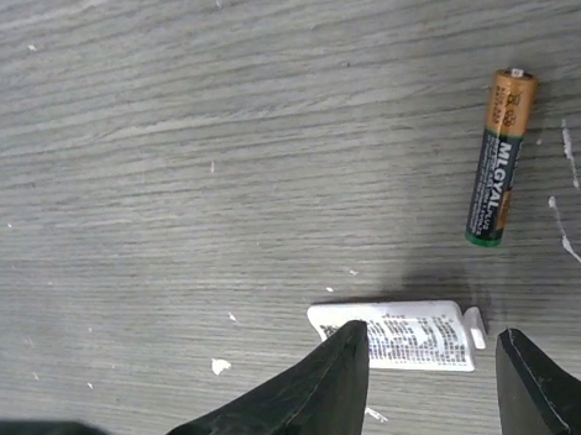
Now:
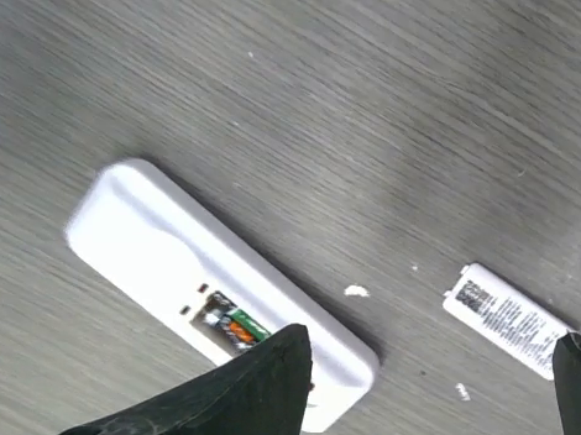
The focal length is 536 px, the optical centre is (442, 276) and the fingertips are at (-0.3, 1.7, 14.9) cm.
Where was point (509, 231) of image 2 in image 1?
[258, 229]
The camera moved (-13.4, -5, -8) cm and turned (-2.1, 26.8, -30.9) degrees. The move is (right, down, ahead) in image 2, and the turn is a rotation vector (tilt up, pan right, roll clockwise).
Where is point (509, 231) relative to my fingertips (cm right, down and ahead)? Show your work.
Match in image 1: (258, 229)
Lens distortion: small
Without the rotation = (258, 229) rotated by (2.1, -26.8, 30.9) degrees = (-11, -7)
Shift in x = -11 − 509 = -520 px
Pixels from centre = -11 − 442 = -453 px
Depth = (focal length × move right − pixels from centre × move ahead) / shift = (536 × (-13.4) − (-453) × (-8)) / (-520) = (-7182.4 − 3624) / (-520) = -10806.4 / (-520) = 20.8 cm
Right of the camera = (x − centre x) × depth / focal length = (509 − 442) × 20.8 / 536 = 2.6 cm
Down from the camera = (y − centre y) × depth / focal length = (231 − 276) × 20.8 / 536 = -1.7 cm
Offset = (right, down, depth) − fingertips = (2.6, -1.7, 20.8) − (-0.3, 1.7, 14.9) = (2.9, -3.4, 5.9) cm
Would closing now pinch that exact spot? no
